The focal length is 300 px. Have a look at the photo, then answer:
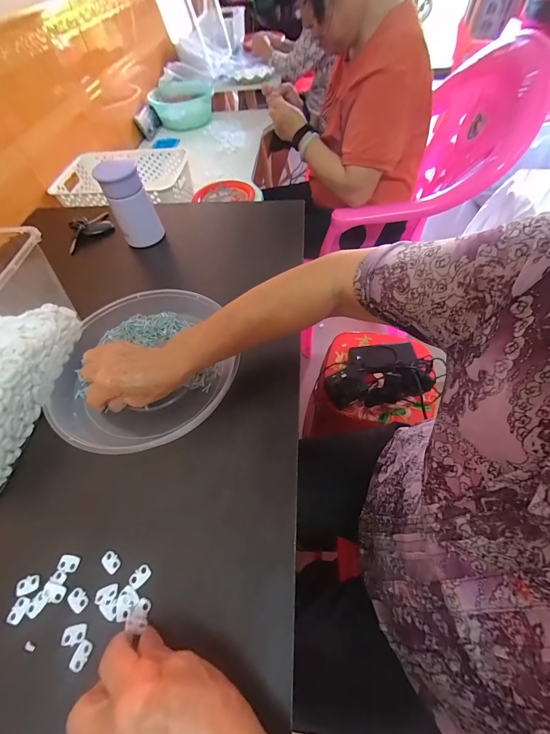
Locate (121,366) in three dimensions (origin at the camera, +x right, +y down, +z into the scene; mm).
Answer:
(-161, 0, 318)

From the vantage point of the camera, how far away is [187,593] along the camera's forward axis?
0.27m

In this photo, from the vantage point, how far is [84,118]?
1.13 metres

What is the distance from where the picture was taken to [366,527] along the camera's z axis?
1.318 ft

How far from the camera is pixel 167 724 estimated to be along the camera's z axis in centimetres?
17.9

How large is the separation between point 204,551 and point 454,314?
0.30 meters

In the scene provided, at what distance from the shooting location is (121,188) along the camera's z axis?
502 mm

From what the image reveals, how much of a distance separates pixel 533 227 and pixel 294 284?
7.68 inches

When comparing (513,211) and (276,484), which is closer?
(276,484)

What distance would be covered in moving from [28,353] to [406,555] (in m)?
0.47

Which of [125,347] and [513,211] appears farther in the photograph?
[513,211]

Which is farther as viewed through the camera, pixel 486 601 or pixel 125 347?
pixel 125 347

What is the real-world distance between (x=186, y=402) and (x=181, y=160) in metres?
0.75

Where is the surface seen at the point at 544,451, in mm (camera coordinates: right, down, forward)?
(164, 51, 186)

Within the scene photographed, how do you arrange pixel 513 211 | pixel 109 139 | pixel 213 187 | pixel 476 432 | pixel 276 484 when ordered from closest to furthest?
pixel 476 432 < pixel 276 484 < pixel 513 211 < pixel 213 187 < pixel 109 139

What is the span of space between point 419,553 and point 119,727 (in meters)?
0.26

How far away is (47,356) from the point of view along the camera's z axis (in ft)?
1.28

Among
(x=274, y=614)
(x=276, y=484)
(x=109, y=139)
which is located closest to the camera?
(x=274, y=614)

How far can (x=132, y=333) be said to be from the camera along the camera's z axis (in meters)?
0.44

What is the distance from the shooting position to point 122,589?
0.897 ft

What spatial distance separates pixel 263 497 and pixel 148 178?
0.93m

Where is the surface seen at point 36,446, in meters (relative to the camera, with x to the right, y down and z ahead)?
(-0.282, 0.094, 0.361)

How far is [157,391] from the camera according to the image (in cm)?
32.9
